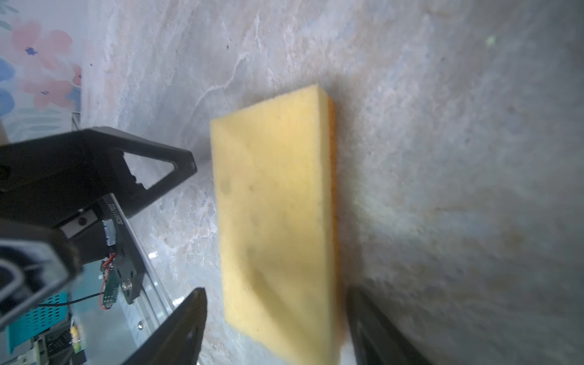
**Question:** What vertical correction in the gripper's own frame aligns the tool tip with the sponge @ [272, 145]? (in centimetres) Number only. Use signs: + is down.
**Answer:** -6

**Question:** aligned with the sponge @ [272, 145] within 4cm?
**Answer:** no

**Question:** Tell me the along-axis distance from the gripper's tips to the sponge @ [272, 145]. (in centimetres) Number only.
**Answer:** 3

